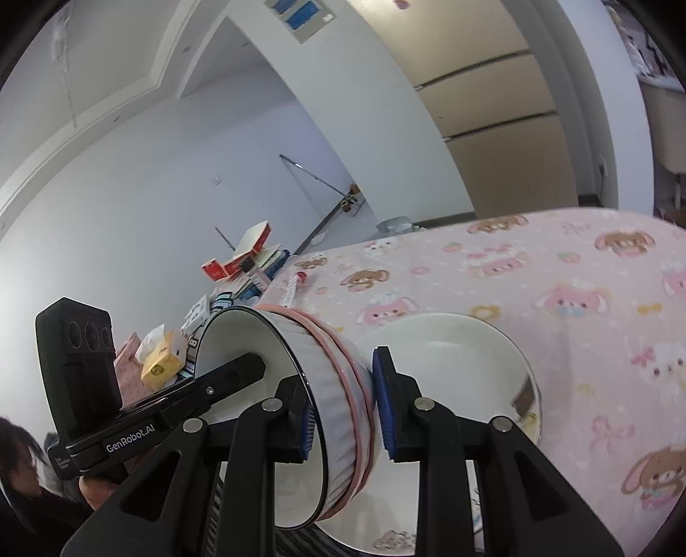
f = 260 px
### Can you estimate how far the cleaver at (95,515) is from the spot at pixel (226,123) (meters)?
Cleaver not visible.

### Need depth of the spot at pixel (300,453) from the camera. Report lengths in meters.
0.06 meters.

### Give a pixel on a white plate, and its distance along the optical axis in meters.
(455,339), 0.22 meters

